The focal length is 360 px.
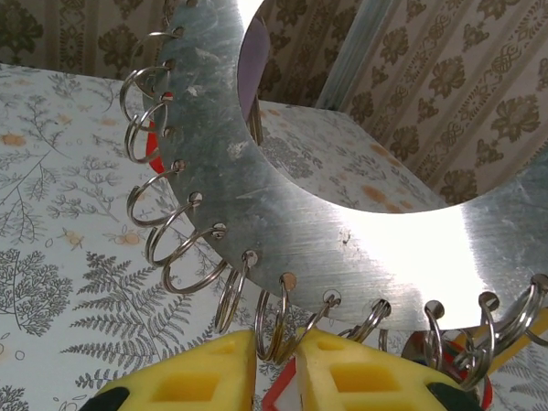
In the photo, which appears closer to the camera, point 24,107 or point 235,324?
point 235,324

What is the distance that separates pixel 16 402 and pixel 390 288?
8.50 inches

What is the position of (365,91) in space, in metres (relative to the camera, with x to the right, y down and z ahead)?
(0.200, -0.250, 0.783)

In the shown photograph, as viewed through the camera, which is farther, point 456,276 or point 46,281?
point 46,281

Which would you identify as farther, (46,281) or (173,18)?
(46,281)

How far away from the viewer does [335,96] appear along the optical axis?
0.832m

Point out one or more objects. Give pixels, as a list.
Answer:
- keyring [232,296]

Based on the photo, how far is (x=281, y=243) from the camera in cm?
8.8

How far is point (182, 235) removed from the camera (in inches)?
12.93

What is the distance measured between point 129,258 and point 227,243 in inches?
8.84

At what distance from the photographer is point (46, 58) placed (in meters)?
0.539

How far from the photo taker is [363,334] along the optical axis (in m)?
0.080

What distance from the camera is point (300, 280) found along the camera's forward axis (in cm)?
8.5

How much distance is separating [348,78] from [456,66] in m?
0.244

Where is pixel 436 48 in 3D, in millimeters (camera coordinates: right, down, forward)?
(295, -285, 646)

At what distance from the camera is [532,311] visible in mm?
73

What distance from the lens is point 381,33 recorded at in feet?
2.438

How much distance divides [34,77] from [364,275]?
1.720ft
